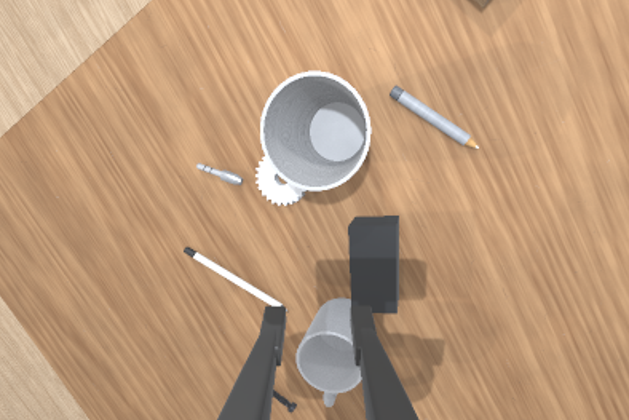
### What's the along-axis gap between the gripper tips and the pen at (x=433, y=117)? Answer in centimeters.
Around 23.3 cm.

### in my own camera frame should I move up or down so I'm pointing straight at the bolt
Down.

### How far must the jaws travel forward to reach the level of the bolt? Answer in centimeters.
Around 22.3 cm.

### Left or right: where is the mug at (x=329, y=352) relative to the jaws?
Right.

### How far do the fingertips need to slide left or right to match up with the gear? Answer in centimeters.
Left by 4.2 cm.

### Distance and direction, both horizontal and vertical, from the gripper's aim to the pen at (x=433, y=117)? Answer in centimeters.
Right by 10.2 cm; up by 4.7 cm.

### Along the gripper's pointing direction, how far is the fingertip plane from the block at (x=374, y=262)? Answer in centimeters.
Around 19.3 cm.

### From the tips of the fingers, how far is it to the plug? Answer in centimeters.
Around 29.2 cm.

